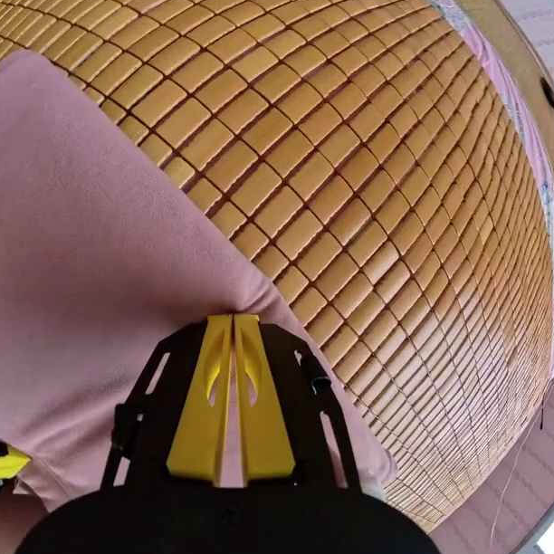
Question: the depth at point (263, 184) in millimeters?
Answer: 180mm from the camera.

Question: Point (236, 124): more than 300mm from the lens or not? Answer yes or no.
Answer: no

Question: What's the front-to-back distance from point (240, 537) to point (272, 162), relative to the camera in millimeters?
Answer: That's about 148mm.

